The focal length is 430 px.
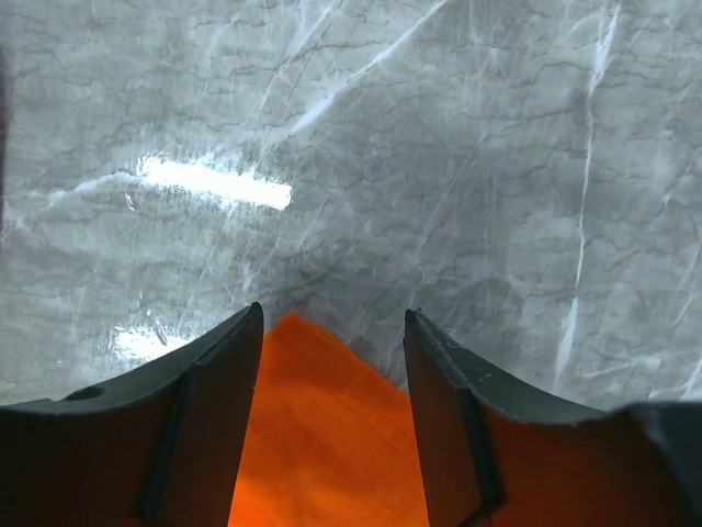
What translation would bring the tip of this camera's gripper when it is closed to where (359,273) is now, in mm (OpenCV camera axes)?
(10, -15, 16)

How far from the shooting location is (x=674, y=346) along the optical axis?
17.7cm

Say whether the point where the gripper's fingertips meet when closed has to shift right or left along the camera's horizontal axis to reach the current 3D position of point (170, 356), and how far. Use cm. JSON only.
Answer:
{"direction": "left", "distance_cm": 3.6}

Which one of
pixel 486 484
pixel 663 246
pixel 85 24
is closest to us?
pixel 486 484

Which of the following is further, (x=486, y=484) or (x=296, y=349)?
(x=296, y=349)

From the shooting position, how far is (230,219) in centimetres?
16.0

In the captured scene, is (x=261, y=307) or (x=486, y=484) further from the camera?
(x=261, y=307)

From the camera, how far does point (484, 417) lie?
6.2cm

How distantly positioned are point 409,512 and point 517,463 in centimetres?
15.0

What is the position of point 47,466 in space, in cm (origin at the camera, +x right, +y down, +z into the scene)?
(-3.6, 2.4, 5.0)

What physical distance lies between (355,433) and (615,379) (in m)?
0.111

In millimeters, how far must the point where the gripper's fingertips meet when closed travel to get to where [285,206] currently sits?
45

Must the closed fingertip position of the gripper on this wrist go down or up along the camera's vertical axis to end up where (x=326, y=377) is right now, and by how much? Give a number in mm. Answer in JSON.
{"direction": "down", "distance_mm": 26}

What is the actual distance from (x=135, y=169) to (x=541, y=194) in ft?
0.499

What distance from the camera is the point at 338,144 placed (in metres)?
0.157

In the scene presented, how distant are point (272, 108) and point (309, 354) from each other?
0.305 ft

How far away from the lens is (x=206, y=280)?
16.3cm

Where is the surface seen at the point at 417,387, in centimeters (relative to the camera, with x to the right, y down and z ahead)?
(1.9, 3.4, 12.1)

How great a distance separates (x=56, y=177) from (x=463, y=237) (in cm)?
15.2

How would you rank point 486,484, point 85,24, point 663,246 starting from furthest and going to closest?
point 663,246 → point 85,24 → point 486,484

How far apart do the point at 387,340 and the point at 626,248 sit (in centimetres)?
10.2

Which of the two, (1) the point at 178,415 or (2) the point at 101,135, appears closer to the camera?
(1) the point at 178,415

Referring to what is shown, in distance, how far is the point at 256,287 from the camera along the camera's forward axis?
0.164 metres

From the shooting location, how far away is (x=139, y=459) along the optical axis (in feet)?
0.213

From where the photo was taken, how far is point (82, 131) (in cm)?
15.2

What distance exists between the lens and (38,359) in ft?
0.540

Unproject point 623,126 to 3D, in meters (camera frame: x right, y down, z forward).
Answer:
(0.104, -0.053, 0.162)
